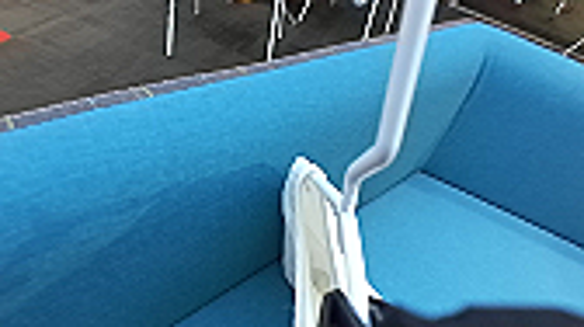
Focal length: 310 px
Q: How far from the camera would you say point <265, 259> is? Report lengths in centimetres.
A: approximately 51.2 cm
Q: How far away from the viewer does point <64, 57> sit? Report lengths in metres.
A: approximately 1.553 m
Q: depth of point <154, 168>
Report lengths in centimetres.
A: approximately 29.2 cm
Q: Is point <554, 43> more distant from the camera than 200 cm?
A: yep
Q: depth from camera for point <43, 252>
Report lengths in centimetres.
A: approximately 25.2 cm
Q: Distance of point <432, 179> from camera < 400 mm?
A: nope
